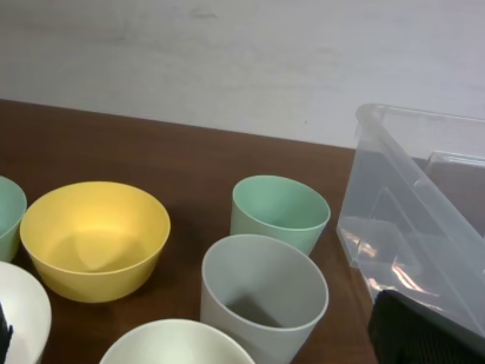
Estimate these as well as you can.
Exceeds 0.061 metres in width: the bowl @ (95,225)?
yes
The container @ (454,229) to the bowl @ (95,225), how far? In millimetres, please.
288 millimetres
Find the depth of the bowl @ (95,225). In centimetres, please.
36.9 centimetres
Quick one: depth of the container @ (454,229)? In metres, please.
0.210 metres
